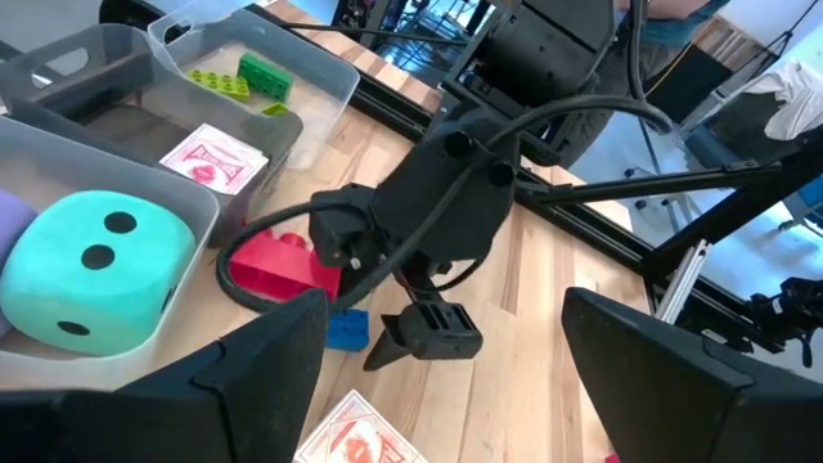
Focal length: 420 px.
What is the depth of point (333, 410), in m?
0.31
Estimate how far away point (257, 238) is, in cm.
36.1
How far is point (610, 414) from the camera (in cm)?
8.7
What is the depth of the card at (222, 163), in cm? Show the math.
Real size: about 7.0 cm
Edge pixels: (181, 143), (251, 178)
Size in the image = sqrt((251 - 181)^2 + (178 - 143)^2) = 78 px
Depth = focal length * real size / size in the image = 420 * 7.0 / 78 = 37.7 cm
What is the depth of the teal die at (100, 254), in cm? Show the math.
Real size: about 9.7 cm
Edge pixels: (55, 345), (130, 196)
Size in the image = sqrt((130 - 55)^2 + (345 - 196)^2) = 167 px
Depth = focal length * real size / size in the image = 420 * 9.7 / 167 = 24.4 cm
